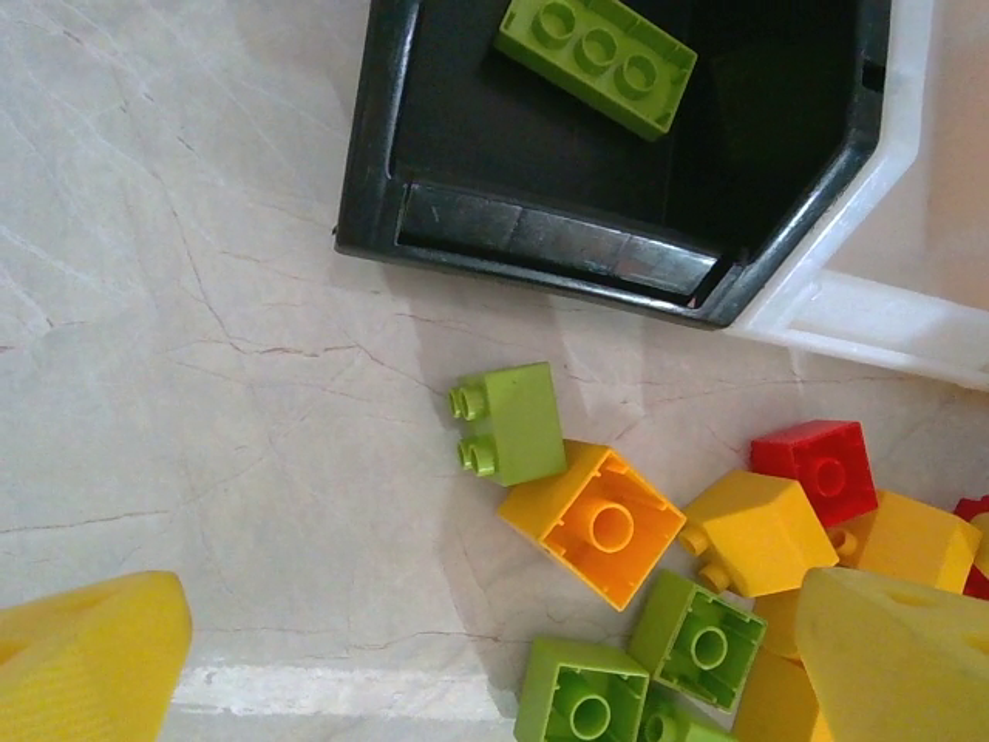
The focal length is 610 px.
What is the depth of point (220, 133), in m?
0.18
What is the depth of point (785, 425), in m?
0.23
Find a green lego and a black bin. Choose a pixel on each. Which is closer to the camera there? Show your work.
Green lego: pixel (516, 421), depth ~ 16.6 cm
Black bin: pixel (373, 155), depth ~ 13.8 cm
Compare the depths: 13.8 < 16.6
Closer: black bin
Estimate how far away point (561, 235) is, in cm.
16.1
